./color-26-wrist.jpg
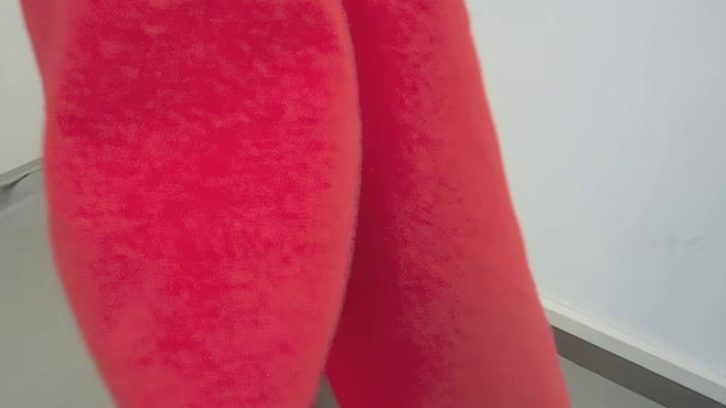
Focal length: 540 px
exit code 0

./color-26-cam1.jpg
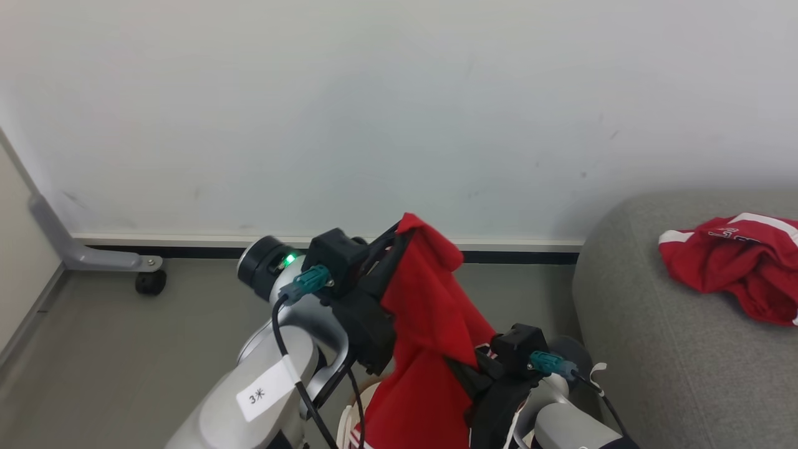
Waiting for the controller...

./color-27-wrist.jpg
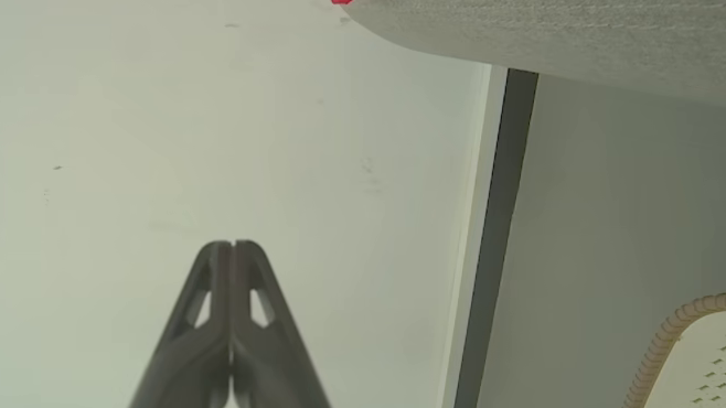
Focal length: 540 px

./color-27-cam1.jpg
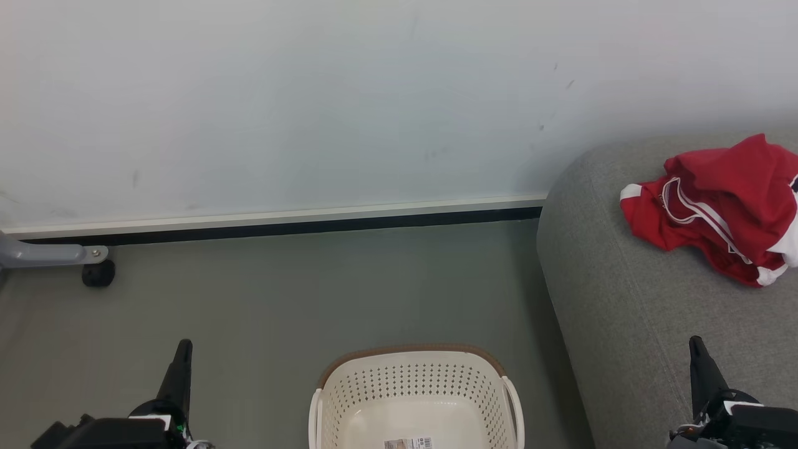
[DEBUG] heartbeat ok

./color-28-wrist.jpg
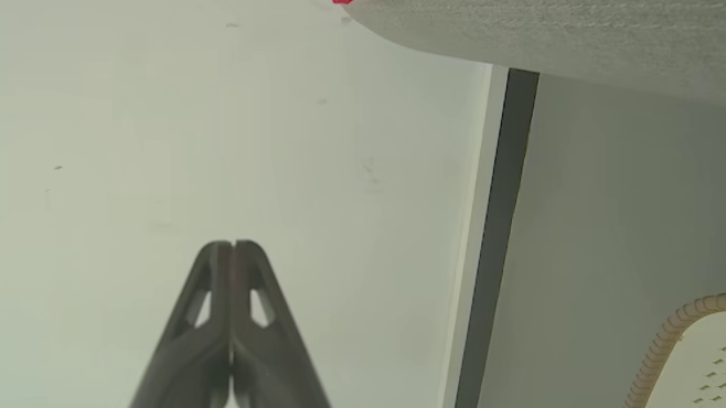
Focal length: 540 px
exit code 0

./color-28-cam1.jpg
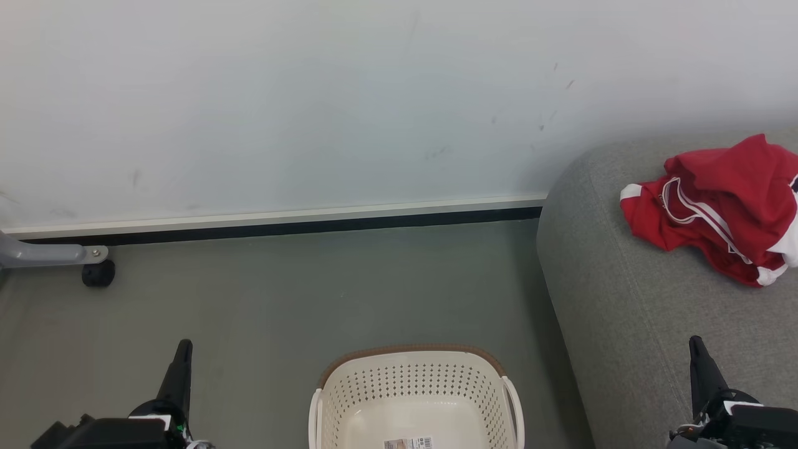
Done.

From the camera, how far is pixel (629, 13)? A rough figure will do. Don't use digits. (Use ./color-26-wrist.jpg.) Five hundred twenty-eight millimetres
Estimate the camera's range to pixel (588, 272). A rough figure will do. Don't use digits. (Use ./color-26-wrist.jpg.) Six hundred fifty-three millimetres
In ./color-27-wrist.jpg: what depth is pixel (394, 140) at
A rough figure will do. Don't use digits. Six hundred ninety-three millimetres
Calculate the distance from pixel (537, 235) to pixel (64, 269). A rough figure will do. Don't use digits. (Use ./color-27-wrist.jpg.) Six hundred eight millimetres
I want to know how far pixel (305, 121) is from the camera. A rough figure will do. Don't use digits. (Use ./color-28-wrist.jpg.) Six hundred forty-seven millimetres
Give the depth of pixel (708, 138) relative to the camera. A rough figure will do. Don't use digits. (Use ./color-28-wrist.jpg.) Five hundred thirty-two millimetres
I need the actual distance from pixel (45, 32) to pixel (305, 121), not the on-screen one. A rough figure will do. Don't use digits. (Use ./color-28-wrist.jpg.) Three hundred one millimetres
